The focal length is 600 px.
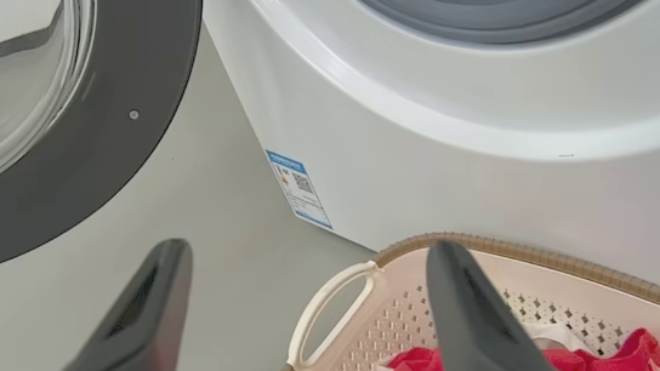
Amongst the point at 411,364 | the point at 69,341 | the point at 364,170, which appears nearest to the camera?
the point at 411,364

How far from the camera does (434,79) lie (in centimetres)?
46.0

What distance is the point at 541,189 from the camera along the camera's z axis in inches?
17.03

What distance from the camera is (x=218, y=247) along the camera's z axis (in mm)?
811

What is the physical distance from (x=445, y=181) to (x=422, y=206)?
0.182 feet

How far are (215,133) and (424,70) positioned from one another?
0.626m

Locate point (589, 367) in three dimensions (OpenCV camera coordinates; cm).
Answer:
(18.1, 12.8, 43.0)

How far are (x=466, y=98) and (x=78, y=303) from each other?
610 millimetres

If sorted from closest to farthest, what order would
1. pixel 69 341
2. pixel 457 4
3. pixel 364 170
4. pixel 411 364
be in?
1. pixel 457 4
2. pixel 411 364
3. pixel 364 170
4. pixel 69 341

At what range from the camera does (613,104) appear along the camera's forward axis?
37.1 centimetres

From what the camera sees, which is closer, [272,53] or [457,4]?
[457,4]

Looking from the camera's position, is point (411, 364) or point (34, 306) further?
point (34, 306)

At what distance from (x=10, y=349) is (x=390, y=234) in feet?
1.766

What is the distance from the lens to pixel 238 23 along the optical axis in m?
0.557

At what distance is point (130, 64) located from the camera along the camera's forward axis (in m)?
0.490

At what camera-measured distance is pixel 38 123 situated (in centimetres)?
47.0

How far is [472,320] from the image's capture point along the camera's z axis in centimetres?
8.3

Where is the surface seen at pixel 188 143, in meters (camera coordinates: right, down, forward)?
(-0.248, -0.072, 1.028)

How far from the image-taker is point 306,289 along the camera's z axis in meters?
0.704

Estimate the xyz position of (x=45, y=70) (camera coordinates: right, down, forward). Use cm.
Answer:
(-22.8, -9.1, 45.6)

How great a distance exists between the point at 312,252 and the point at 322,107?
0.825ft

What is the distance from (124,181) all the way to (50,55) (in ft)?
0.448

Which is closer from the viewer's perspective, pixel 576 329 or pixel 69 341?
pixel 576 329
